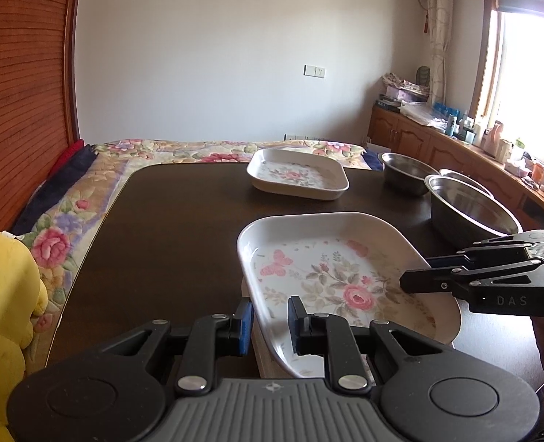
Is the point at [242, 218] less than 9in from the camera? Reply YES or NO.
NO.

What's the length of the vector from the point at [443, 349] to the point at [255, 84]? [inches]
About 82.6in.

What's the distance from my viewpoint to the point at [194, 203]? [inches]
About 13.2in.

